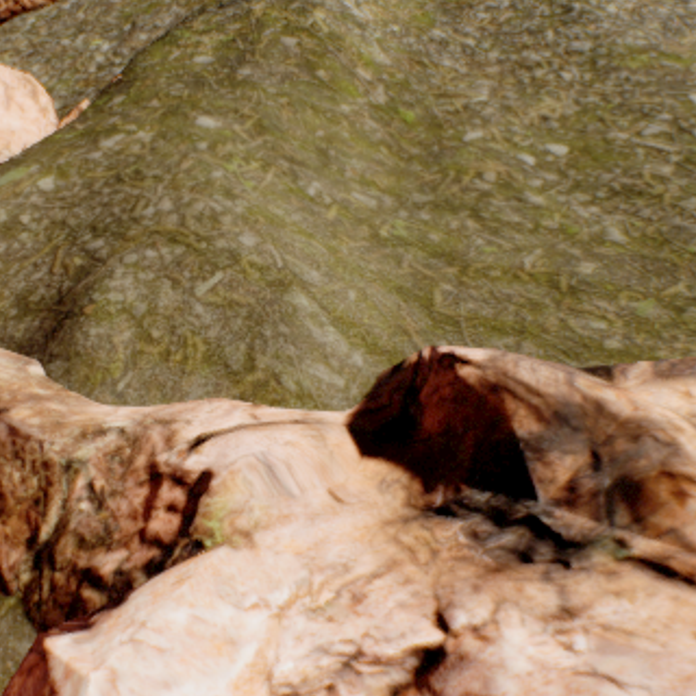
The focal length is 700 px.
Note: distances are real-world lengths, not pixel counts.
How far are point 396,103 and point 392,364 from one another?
1843cm

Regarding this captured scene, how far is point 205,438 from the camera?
13975 millimetres

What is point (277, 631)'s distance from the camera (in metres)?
10.2

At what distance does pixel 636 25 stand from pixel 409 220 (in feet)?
74.3

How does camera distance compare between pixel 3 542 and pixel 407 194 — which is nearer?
pixel 3 542

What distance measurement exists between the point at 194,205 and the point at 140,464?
10.8 m

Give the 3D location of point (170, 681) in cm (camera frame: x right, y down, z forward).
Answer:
(-226, 417, 866)

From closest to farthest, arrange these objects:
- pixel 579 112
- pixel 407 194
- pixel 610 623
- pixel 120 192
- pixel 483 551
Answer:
pixel 610 623 → pixel 483 551 → pixel 120 192 → pixel 407 194 → pixel 579 112

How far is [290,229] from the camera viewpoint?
22.1m

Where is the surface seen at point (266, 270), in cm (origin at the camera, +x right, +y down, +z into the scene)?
(-247, -227, 2007)

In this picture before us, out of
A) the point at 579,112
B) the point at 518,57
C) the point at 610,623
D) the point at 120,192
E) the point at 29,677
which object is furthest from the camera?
the point at 518,57

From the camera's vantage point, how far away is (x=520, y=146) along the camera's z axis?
3075cm

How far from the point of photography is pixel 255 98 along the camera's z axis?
30148 millimetres

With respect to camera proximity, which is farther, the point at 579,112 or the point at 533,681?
the point at 579,112

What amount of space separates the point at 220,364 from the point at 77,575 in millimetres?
6490

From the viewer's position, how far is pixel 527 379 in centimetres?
1458

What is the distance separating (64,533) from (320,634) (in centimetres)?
604

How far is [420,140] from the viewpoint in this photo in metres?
31.2

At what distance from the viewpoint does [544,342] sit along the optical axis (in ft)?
67.0

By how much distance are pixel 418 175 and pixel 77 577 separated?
21.1m

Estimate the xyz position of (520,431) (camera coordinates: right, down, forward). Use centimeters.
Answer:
(307, 152, 1373)

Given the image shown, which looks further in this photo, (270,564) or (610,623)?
(270,564)

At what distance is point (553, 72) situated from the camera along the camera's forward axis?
118 ft
